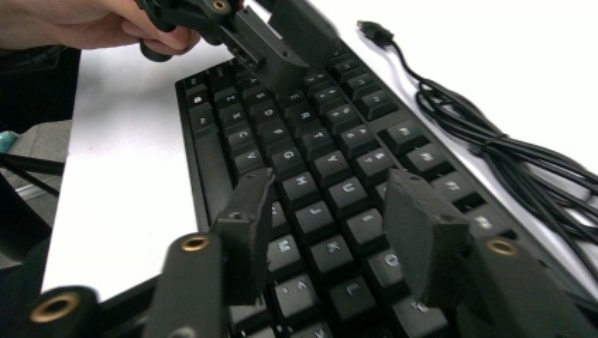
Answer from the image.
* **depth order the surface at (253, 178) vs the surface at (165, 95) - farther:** the surface at (165, 95)
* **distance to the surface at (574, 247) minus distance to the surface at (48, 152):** -1.159 meters
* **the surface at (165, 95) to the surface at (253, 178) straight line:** 0.199 meters
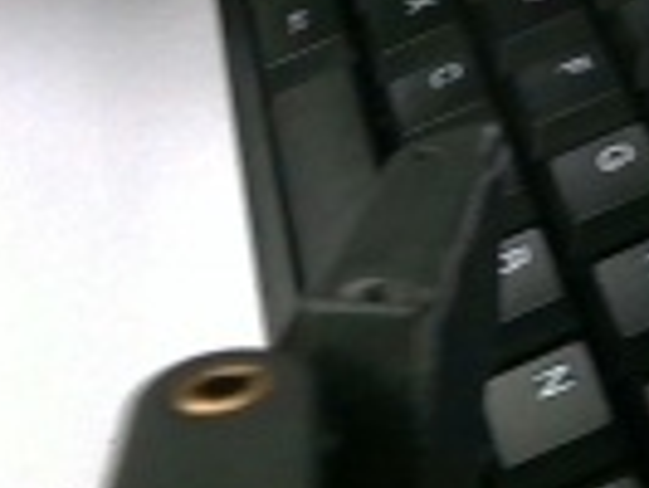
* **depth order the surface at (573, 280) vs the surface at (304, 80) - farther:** the surface at (304, 80)
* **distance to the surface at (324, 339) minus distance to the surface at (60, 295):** -0.133 meters
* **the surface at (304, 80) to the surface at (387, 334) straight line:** 0.119 meters
